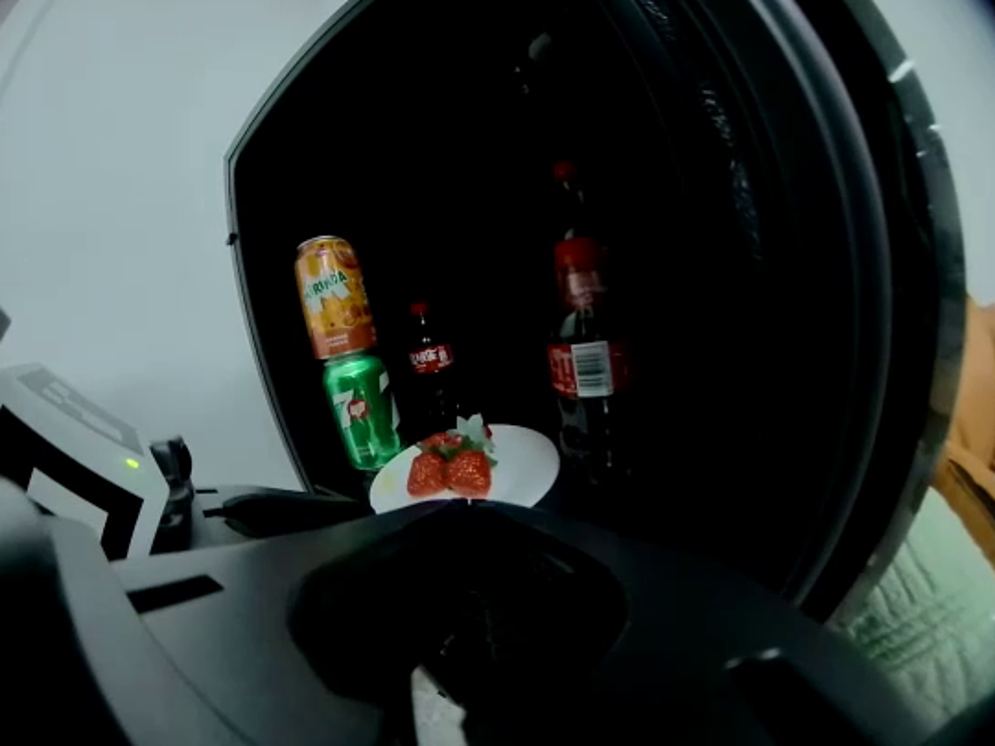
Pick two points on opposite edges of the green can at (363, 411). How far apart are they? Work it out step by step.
Physical size ≈ 5.6 cm
Endpoints: (336, 419), (393, 403)
Size in the image = √((393 - 336)² + (419 - 403)²) = 59 px
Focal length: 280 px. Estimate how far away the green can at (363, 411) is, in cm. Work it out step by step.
Distance = focal length × physical size / size in the image = 280 × 5.6 / 59 = 26.6 cm
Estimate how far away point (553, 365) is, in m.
0.171
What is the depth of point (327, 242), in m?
0.224
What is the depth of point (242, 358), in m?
0.472
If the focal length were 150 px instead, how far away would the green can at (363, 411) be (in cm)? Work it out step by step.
Distance = focal length × physical size / size in the image = 150 × 5.6 / 59 = 14.2 cm
